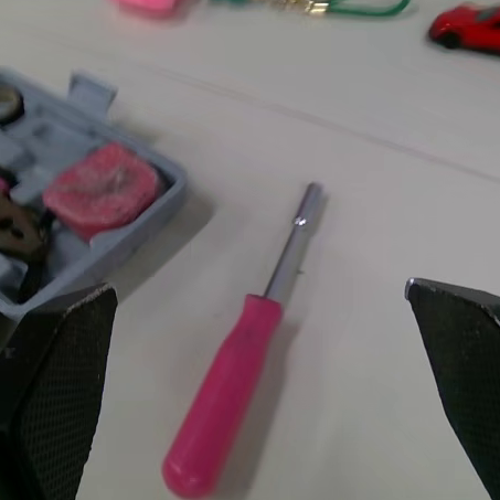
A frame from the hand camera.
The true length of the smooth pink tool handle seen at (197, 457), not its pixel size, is 9.1 cm.
